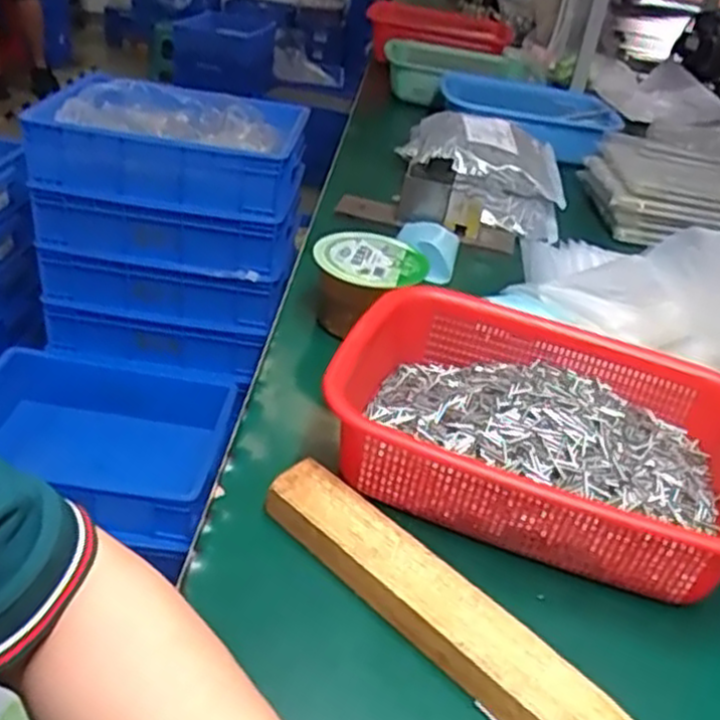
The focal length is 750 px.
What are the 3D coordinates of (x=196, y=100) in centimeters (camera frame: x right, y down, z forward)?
(-28.2, -44.8, 129.6)

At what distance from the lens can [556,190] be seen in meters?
0.93

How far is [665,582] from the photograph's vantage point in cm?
44.4

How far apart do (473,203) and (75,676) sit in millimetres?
686

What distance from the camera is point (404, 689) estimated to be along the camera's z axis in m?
0.38

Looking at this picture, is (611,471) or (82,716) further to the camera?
(611,471)

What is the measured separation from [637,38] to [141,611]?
195.6 centimetres

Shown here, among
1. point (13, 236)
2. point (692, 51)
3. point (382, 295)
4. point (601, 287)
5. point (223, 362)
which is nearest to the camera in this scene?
point (382, 295)

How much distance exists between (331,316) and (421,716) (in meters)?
0.35

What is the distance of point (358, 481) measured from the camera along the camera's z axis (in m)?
0.49

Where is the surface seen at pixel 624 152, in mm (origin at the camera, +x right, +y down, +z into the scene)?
(366, -287, 1038)

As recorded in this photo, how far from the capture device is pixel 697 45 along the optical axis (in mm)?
1713

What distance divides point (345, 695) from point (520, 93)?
3.745ft

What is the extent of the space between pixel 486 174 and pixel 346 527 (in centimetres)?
60.6

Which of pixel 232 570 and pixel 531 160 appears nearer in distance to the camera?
pixel 232 570

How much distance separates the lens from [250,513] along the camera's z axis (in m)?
0.47

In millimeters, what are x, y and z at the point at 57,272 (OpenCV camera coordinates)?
(-495, -144, 1231)

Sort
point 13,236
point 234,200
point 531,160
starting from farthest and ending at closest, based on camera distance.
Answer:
point 13,236
point 234,200
point 531,160

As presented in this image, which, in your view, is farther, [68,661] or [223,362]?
[223,362]

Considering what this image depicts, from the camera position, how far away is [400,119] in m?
1.37

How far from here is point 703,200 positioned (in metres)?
0.95

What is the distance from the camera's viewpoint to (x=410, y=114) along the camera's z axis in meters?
1.35

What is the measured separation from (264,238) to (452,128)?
1.150 ft
